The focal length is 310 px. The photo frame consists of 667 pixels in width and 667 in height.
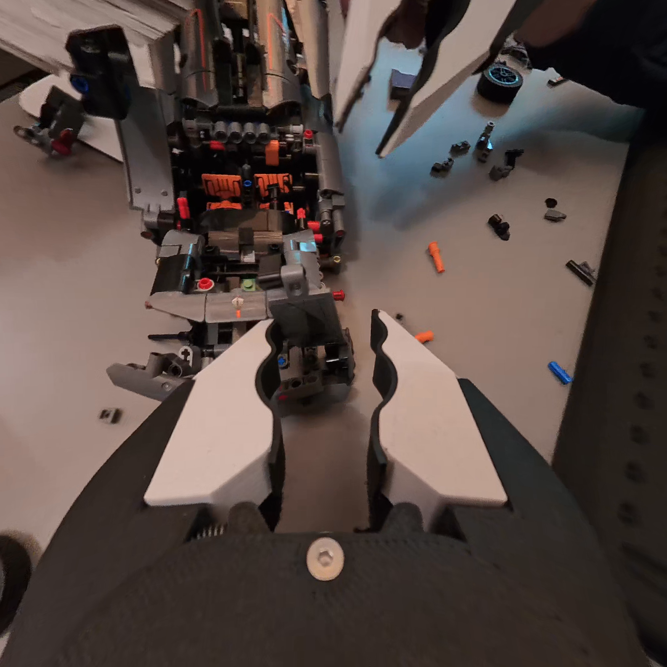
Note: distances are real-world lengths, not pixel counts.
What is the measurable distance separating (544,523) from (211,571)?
0.194 ft

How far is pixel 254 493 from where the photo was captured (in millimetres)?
68

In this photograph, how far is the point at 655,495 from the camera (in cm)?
15.4

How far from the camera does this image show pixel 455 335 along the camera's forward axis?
0.209 metres

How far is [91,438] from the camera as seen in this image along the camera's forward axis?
0.159 metres

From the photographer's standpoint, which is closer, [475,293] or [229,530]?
[229,530]

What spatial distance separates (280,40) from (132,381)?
0.205m

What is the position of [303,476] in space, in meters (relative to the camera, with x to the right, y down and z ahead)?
(-0.016, 0.077, 0.161)

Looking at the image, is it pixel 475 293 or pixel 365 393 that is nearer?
pixel 365 393

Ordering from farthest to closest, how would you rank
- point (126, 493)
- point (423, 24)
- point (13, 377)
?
1. point (423, 24)
2. point (13, 377)
3. point (126, 493)

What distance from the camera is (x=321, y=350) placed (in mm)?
169

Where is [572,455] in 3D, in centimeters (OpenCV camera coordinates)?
(13.1, 6.8, 16.9)

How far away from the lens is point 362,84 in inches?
5.99

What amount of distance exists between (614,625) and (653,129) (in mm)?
447

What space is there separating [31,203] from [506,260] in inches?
13.96

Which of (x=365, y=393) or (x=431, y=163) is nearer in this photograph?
(x=365, y=393)

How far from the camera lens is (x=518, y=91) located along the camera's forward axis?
0.334m

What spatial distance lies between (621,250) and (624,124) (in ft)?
0.677

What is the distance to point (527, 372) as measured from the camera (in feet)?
0.661

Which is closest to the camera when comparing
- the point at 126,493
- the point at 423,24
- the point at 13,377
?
the point at 126,493

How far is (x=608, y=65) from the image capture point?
269 mm

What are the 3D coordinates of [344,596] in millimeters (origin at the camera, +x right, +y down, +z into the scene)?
(2, 39, 43)

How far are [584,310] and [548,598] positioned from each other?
24.0 cm
